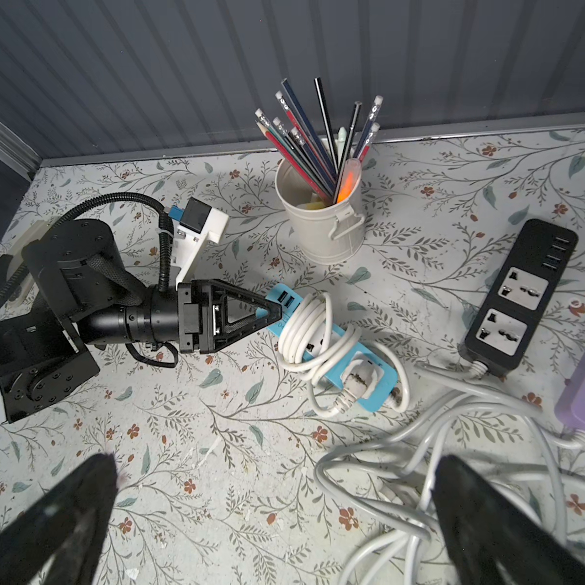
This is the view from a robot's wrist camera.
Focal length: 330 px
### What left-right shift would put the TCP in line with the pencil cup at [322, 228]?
right by 0.047 m

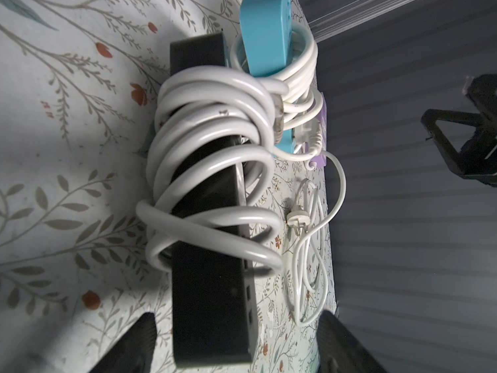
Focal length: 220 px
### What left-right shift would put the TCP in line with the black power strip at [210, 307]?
left by 0.010 m

